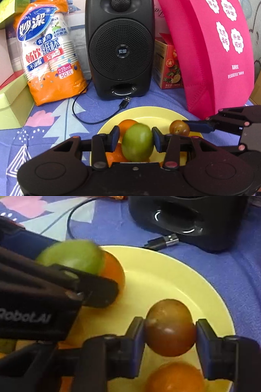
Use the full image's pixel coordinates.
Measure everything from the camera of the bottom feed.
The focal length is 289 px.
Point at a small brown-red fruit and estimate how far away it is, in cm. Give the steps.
Pixel: (170, 332)
Opposite edges: (170, 299), (170, 356)
Size in the image = 356 - 299 = 57 px
Physical size: about 2.7 cm
Depth = focal length * physical size / size in the image = 289 * 2.7 / 57 = 13.7 cm
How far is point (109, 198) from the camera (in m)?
0.382
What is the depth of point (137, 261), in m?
0.263
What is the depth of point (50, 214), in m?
0.344
